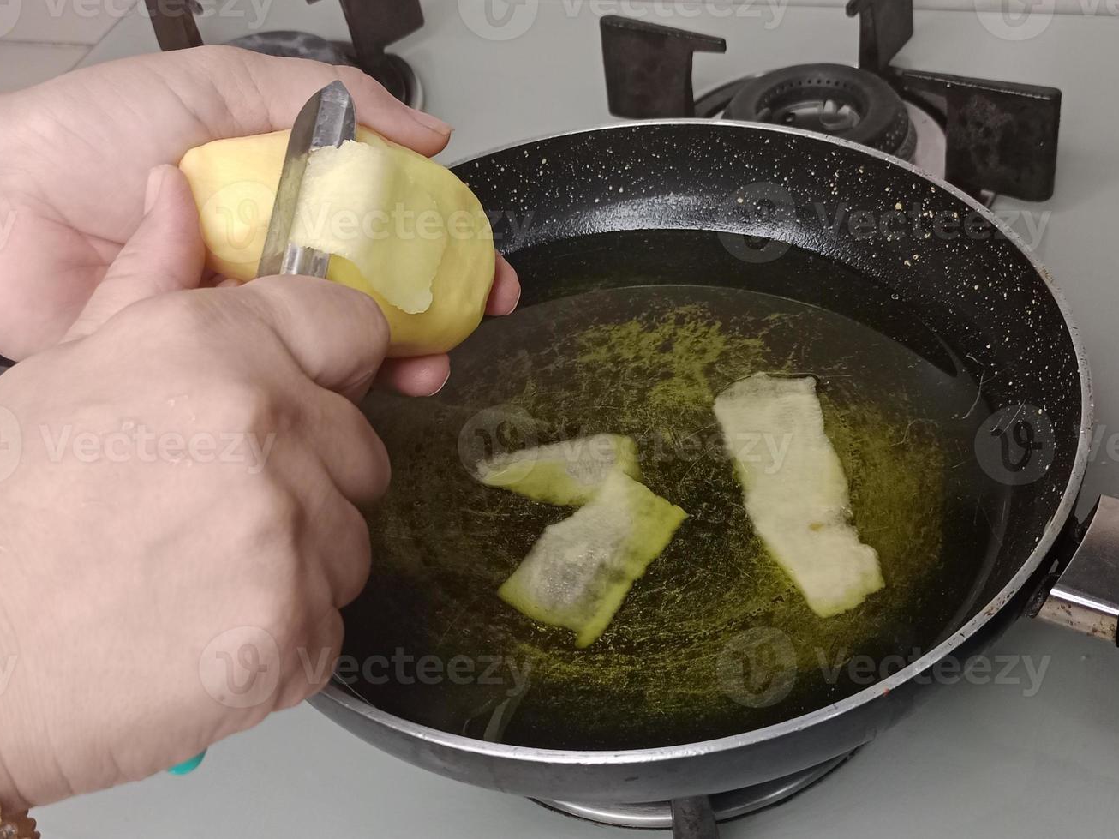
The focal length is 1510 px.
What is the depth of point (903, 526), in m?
0.44
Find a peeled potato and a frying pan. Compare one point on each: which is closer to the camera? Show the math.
Peeled potato: at (357, 225), depth: about 38.8 cm
Frying pan: at (797, 300), depth: about 52.1 cm
Compare the depths: 38.8 < 52.1
Closer to the camera: peeled potato
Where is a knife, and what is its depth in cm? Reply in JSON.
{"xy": [281, 249], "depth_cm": 38.3}
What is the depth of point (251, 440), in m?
0.32
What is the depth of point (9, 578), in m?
0.31
